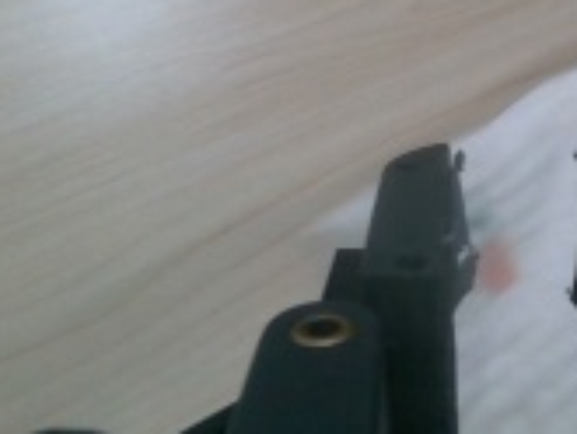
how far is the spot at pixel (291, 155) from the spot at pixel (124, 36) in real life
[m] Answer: About 0.076 metres, straight-line.
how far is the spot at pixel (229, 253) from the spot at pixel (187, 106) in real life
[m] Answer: About 0.058 metres, straight-line.
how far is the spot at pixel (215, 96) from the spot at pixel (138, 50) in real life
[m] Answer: About 0.033 metres, straight-line.
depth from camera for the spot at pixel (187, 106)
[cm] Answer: 25.7 centimetres or so.
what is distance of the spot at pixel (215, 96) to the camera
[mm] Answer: The spot at pixel (215, 96) sits about 260 millimetres away.
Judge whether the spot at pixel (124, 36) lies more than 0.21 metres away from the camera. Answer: Yes
